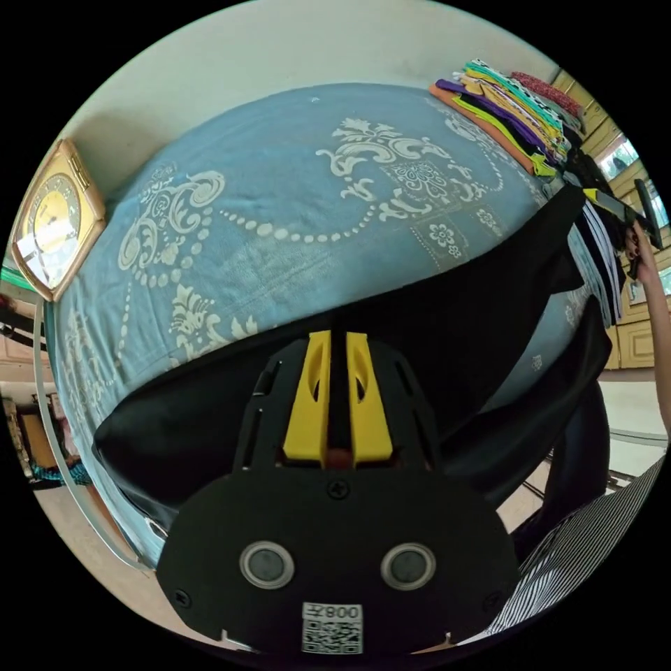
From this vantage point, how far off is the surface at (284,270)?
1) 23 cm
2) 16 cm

1) 23 cm

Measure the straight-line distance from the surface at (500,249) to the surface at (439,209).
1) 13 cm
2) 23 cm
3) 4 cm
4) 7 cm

1) 13 cm

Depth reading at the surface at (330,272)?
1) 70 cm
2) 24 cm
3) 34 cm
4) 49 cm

2) 24 cm

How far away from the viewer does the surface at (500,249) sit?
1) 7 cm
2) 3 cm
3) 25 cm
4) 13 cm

3) 25 cm

